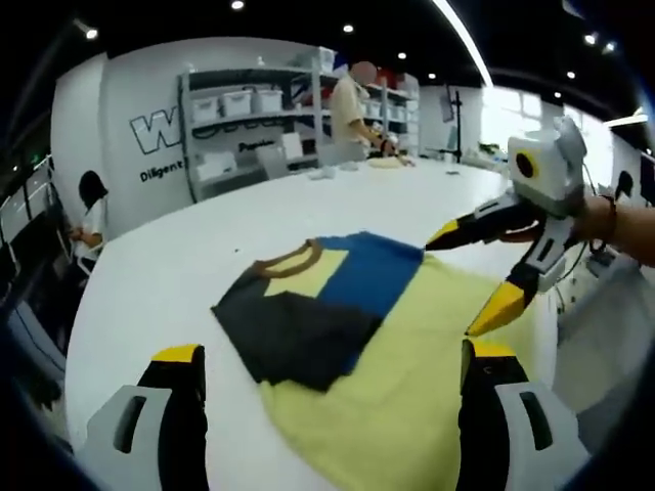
So how far away from us is the white table located at (154, 296) in this picture?
Around 11.9 in
Between the dark grey sleeve located at (297, 331) and the blue panel located at (366, 272), which is nearer the lens?
The dark grey sleeve
Determine whether the person located at (352, 102) or the shirt located at (402, 359) is closer to the camera.
The shirt
What depth would a depth sensor at the camera report for the spot at pixel (222, 374)?
Around 7.5 in
